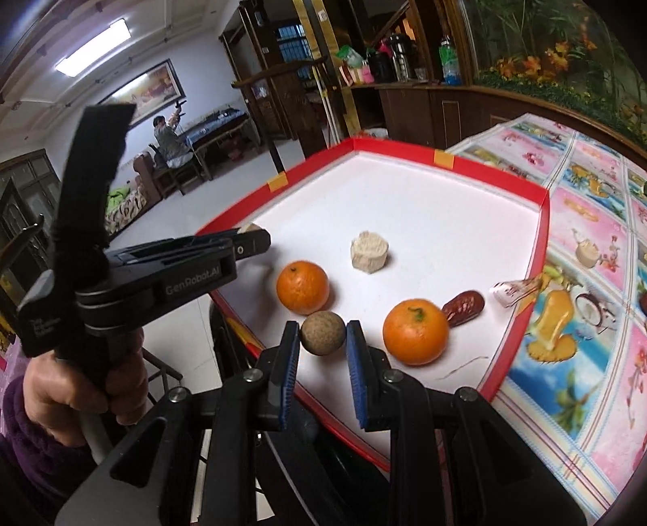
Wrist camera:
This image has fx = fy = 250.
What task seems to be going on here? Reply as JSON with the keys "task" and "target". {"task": "picking up an object with a gripper", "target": "round brown object between the jaws"}
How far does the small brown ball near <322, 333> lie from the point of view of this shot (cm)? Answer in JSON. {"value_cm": 11.3}
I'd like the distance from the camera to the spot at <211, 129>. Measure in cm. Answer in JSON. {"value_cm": 285.1}
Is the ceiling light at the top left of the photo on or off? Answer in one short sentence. The ceiling light is on.
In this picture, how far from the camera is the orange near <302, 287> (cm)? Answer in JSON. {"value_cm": 14.4}
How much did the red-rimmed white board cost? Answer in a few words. Can't tell from the photo.
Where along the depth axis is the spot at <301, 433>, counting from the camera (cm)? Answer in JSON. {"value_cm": 11.9}
